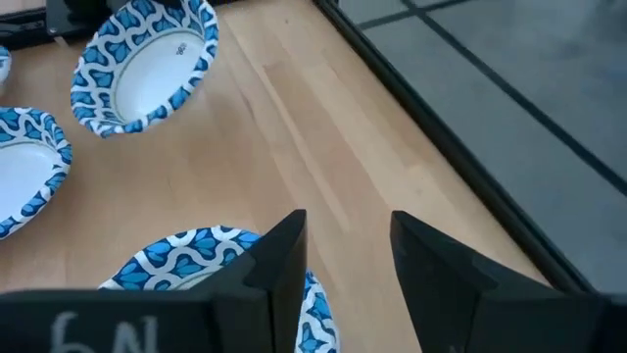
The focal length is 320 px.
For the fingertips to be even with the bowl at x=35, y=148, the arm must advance 275 mm.
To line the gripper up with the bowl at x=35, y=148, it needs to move 353 mm to the left.
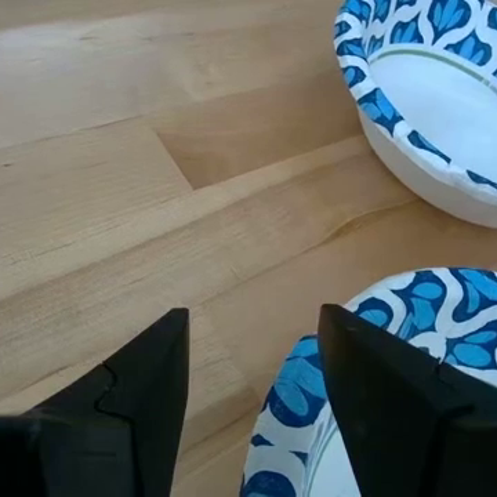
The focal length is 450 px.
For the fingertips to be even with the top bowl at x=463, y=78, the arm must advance 200 mm.
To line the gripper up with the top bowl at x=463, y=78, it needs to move 148 mm to the right.
